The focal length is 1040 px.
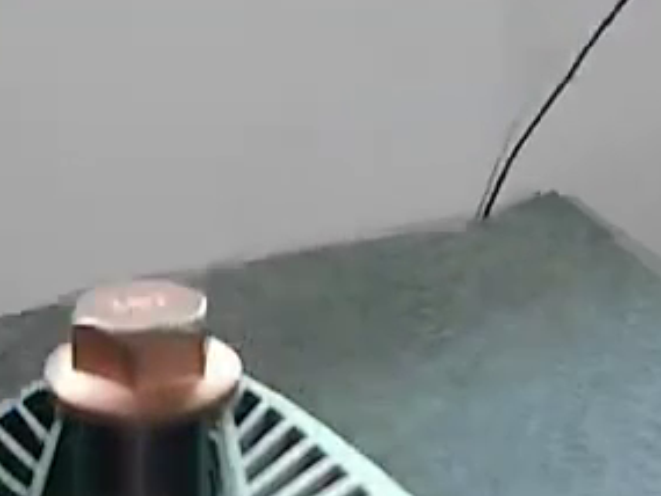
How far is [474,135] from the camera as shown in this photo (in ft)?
2.295

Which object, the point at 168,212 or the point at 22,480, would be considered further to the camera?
the point at 168,212

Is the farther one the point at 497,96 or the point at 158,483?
the point at 497,96

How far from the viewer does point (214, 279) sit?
23.69 inches

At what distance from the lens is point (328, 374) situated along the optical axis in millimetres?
542

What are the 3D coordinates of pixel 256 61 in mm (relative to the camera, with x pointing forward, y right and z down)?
(544, -38, -97)

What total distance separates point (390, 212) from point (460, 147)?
63 mm

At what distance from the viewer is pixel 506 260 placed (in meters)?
0.703

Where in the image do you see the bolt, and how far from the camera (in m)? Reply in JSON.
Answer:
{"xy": [144, 351], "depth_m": 0.108}

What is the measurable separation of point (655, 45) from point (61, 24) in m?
0.474

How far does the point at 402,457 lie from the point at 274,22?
0.226 m

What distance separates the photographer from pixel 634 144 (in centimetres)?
83.0

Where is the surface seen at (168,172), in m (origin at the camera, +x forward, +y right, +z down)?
(0.541, -0.084, -0.039)

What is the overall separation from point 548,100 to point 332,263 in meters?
0.198

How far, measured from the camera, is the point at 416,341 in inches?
23.26

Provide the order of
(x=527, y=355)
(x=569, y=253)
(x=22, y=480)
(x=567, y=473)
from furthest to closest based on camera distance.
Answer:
1. (x=569, y=253)
2. (x=527, y=355)
3. (x=567, y=473)
4. (x=22, y=480)

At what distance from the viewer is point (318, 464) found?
0.104 metres

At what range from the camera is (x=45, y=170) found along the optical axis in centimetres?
48.8
